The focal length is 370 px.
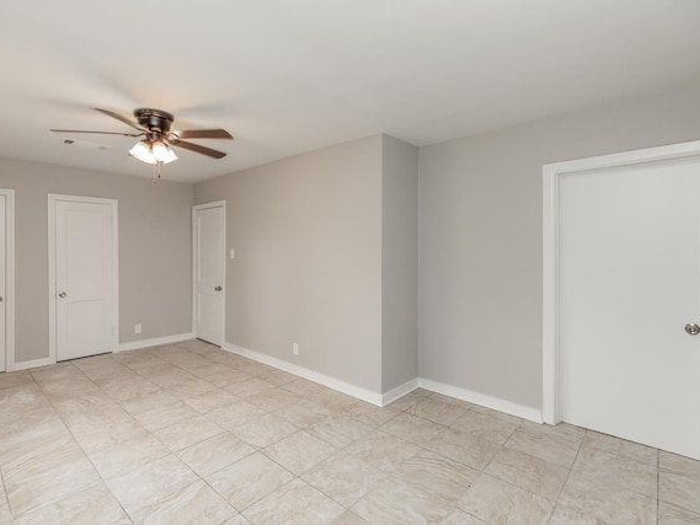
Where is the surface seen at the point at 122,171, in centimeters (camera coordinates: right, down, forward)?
(-299, -119, 479)

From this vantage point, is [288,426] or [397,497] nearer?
[397,497]

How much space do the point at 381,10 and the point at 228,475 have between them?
267 centimetres

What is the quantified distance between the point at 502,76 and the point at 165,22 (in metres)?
1.88

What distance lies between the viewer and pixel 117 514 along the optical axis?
6.31 feet

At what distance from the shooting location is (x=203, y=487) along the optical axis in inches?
85.0

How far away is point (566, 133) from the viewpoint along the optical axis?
2914 millimetres

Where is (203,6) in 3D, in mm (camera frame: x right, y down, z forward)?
(-641, -1116, 1605)

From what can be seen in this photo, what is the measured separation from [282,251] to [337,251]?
0.88 meters

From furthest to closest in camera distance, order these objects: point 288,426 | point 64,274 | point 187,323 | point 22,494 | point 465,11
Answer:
point 187,323, point 64,274, point 288,426, point 22,494, point 465,11

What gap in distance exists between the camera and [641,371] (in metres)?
2.73

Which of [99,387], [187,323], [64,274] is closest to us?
[99,387]

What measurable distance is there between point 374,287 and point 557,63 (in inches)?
81.1

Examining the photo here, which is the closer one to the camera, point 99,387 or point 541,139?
point 541,139

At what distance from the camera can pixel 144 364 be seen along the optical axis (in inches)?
175

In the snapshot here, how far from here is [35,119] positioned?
2.90m

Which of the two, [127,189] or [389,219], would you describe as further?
[127,189]

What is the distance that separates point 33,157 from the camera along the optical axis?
4.11m

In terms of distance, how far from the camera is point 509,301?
10.5ft

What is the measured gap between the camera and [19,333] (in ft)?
13.8

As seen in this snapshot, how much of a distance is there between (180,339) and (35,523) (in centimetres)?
387

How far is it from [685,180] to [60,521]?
4192mm

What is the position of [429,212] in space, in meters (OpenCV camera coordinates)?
(0.78, -0.49, 3.68)
